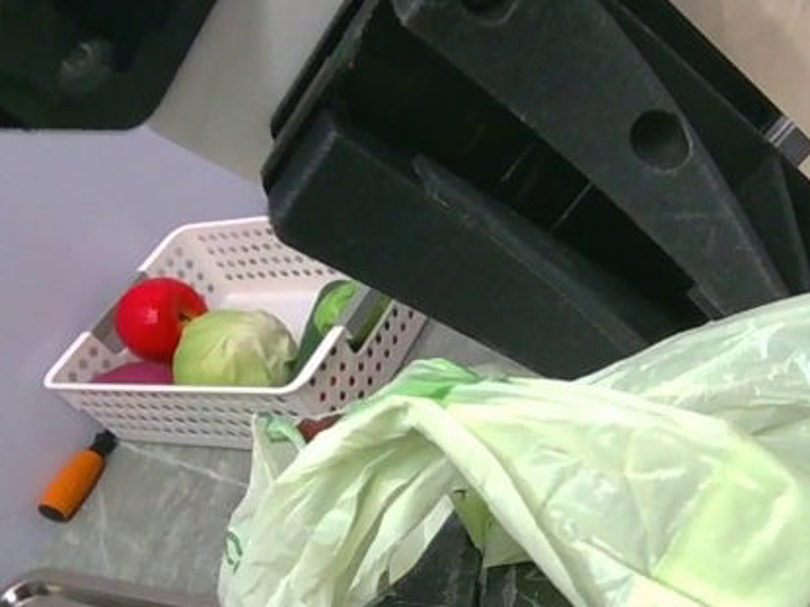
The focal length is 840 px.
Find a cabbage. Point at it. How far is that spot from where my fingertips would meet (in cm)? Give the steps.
Where the fingertips would meet: at (496, 524), depth ≈ 14.9 cm
Cabbage: at (238, 347), depth ≈ 63.6 cm
Forward = object depth - fingertip depth = 63.6 - 14.9 = 48.7 cm
Right of the fingertips ≈ -21.6 cm
Down from the fingertips ≈ -7.7 cm
Straight-line distance = √(forward² + right² + down²) = √(48.7² + (-21.6)² + (-7.7)²) = 53.8 cm
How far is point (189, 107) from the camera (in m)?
0.144
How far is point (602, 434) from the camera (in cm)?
9.6
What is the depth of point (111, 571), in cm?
63.9
